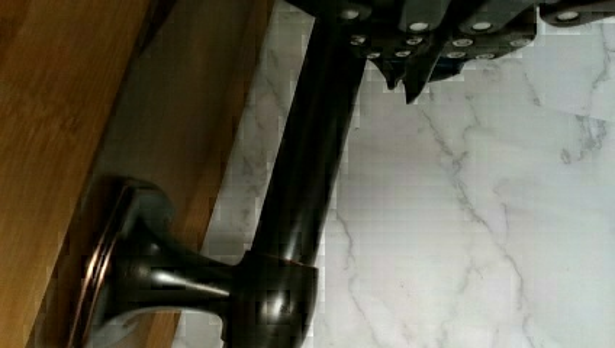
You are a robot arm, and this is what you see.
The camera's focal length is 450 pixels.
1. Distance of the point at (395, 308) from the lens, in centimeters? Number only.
22.4
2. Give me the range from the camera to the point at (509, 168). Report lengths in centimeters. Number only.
24.1
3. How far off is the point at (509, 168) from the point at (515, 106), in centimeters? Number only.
3.6
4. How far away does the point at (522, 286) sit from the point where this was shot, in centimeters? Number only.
22.8
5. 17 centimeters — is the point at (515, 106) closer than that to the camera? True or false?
False.
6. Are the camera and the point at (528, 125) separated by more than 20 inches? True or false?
False.
